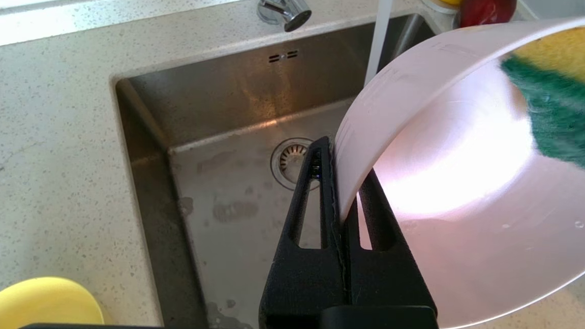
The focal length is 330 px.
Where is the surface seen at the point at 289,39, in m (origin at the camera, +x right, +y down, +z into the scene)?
(-0.003, -0.178, 0.471)

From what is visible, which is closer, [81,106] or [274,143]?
[81,106]

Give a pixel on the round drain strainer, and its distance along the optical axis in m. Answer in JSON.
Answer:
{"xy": [292, 160], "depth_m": 0.600}

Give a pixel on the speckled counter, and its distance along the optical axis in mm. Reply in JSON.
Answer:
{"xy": [44, 154], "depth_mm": 382}

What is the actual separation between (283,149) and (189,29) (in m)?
0.254

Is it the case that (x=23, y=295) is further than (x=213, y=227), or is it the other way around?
(x=213, y=227)

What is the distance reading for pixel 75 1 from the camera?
0.436m

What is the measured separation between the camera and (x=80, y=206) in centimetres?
36.4

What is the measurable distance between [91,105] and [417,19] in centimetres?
47.7

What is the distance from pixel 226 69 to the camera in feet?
1.574

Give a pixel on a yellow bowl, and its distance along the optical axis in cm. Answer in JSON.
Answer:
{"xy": [34, 301], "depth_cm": 30.4}

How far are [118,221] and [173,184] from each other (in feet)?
0.629

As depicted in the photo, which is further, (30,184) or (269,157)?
(269,157)

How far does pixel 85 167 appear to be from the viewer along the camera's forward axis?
381mm

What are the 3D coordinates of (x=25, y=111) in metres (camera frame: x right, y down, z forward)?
(-0.322, -0.064, 0.401)

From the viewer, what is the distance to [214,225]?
552mm

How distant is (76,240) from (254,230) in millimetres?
261

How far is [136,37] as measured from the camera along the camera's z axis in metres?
0.459

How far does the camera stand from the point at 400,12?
505mm

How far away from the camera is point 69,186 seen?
371 mm
